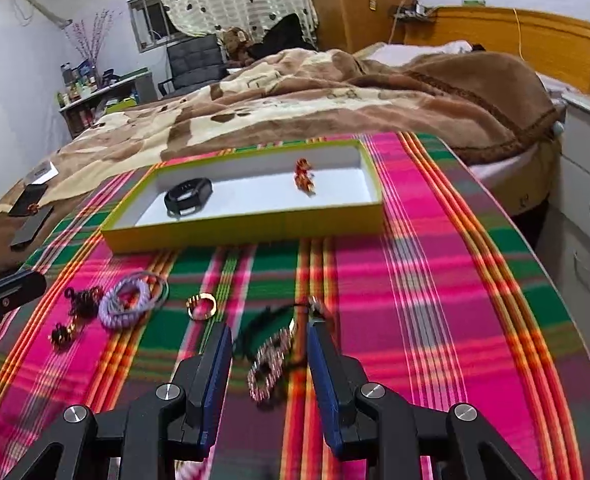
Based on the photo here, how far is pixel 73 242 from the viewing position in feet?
1.115

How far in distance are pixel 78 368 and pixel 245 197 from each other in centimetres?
24.7

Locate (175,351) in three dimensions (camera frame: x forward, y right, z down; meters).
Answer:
(0.194, -0.081, 0.076)

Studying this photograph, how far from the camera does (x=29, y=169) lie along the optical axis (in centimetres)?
148.0

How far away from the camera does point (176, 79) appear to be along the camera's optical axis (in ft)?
7.305

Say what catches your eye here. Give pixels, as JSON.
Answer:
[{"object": "black cord", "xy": [251, 328]}]

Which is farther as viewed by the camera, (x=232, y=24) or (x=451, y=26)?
(x=232, y=24)

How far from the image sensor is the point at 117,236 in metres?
0.283

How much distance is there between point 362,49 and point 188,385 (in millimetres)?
2158

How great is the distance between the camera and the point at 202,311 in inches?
8.75

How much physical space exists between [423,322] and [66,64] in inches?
122.12

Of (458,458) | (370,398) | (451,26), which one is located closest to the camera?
(458,458)

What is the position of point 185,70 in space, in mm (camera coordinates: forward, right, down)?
(2215, -874, -1428)

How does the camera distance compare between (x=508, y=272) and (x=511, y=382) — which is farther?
(x=508, y=272)

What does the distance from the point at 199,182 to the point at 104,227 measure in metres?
0.134

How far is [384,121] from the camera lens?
2.187 ft

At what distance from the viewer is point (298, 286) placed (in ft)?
0.753

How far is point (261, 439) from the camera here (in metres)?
0.141
